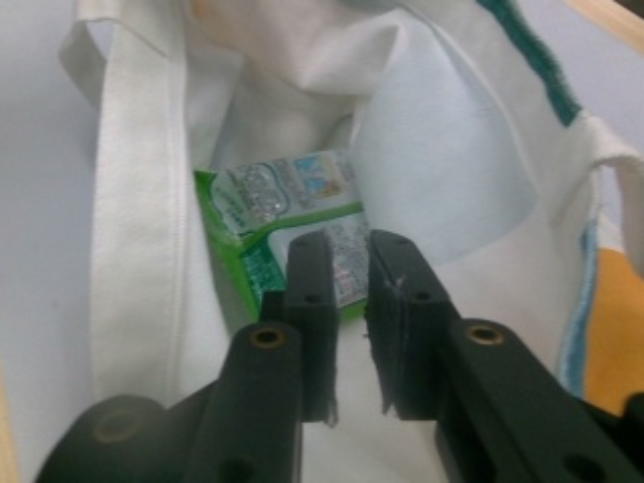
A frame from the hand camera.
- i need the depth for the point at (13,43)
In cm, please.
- Maybe 36.8 centimeters.
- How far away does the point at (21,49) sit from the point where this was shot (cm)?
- Around 36.4 centimeters.
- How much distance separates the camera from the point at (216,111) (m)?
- About 0.254 meters from the camera.
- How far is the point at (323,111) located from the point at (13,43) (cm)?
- ~30.4 centimeters
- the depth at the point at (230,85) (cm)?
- 25.7 centimeters.
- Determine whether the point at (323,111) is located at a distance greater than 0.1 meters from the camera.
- Yes.
